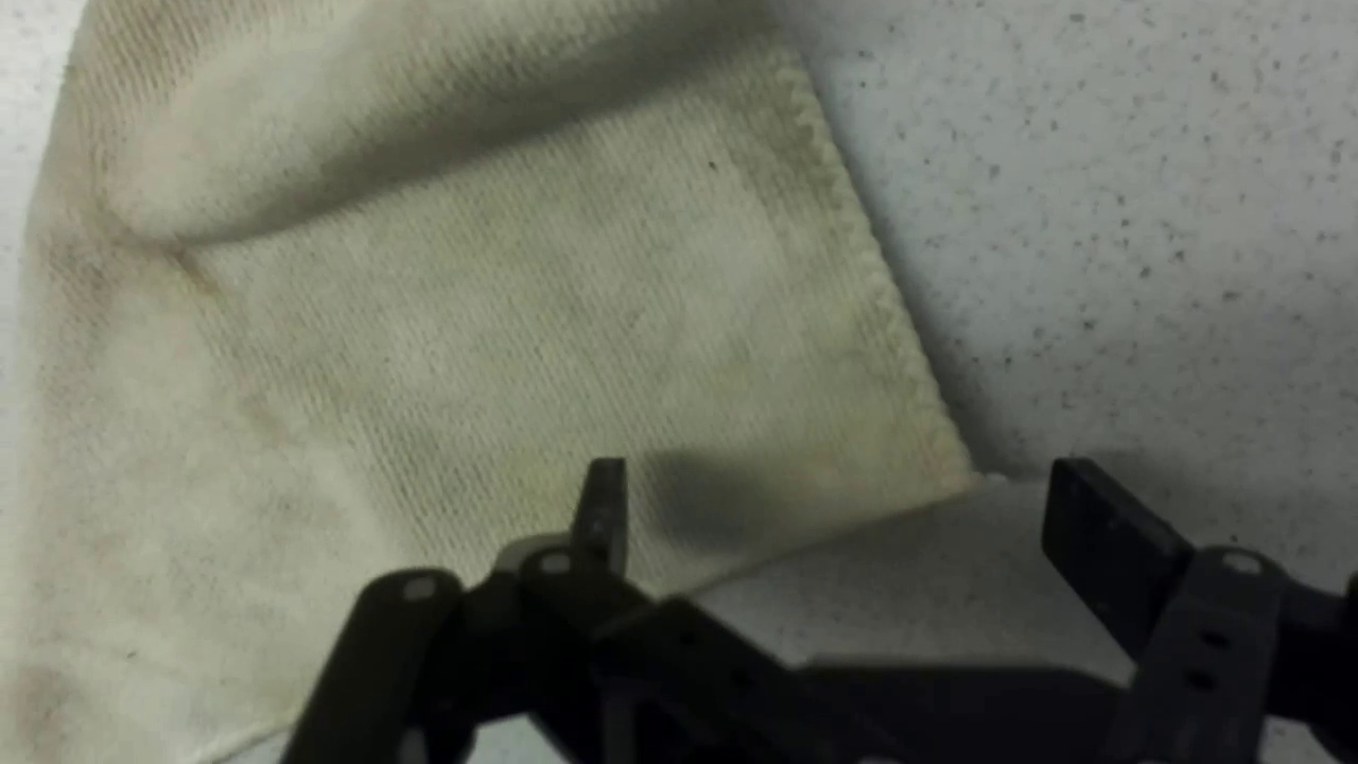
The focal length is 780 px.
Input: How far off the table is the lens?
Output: 170 mm
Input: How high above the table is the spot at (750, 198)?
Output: 0 mm
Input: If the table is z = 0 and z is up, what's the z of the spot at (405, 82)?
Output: 33 mm
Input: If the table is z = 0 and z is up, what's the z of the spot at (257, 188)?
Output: 21 mm
